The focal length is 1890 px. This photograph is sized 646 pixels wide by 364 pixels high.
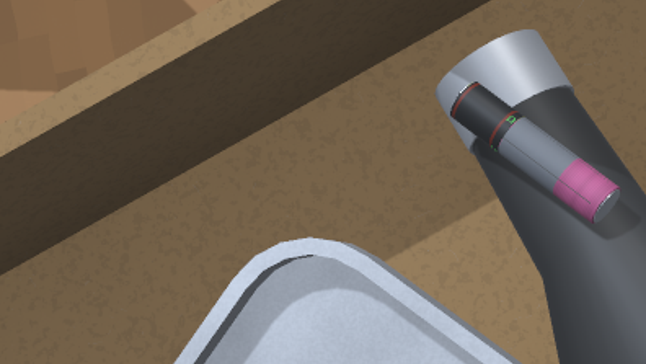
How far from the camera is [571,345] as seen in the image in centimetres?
44.1

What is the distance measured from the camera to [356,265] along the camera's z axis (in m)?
0.417

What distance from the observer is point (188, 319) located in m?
0.495

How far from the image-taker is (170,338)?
494mm

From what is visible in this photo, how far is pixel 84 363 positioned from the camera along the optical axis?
0.495 metres

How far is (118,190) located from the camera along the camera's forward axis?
493 mm

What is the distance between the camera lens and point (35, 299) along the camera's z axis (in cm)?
50.1

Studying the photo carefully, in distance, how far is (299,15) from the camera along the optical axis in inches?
17.88
